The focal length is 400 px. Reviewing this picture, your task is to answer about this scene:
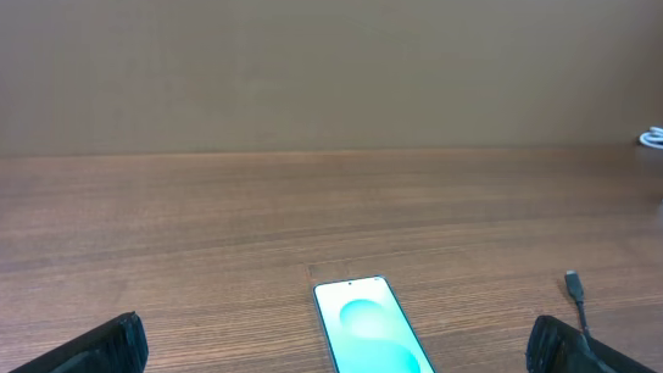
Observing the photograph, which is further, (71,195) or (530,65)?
(530,65)

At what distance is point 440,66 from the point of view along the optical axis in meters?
0.615

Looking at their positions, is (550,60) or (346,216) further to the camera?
(550,60)

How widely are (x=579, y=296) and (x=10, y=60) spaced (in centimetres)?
69.7

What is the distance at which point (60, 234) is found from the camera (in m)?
0.408

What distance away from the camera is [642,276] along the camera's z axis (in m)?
0.399

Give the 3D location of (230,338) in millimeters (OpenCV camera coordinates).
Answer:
(-78, 118, 306)

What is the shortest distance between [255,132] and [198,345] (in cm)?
37.0

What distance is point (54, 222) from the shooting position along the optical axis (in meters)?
0.426

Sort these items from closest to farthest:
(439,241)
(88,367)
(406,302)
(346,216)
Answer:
(88,367), (406,302), (439,241), (346,216)

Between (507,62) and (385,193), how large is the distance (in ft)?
1.046

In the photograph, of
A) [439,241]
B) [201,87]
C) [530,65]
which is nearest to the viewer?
[439,241]

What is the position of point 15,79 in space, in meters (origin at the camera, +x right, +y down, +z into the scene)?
(-0.400, -0.135, 0.510)

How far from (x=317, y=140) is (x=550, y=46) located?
0.412m

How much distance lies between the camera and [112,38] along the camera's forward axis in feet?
1.669

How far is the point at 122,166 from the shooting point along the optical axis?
1.801 ft

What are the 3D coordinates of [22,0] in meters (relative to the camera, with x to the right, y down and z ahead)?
(-0.360, -0.217, 0.473)

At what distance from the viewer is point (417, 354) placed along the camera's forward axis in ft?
0.963

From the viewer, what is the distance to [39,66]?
1.668 ft

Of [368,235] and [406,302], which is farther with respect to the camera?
[368,235]

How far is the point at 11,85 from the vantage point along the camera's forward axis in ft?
1.683

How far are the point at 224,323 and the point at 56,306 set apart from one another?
0.457 ft

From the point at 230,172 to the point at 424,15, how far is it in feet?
1.174
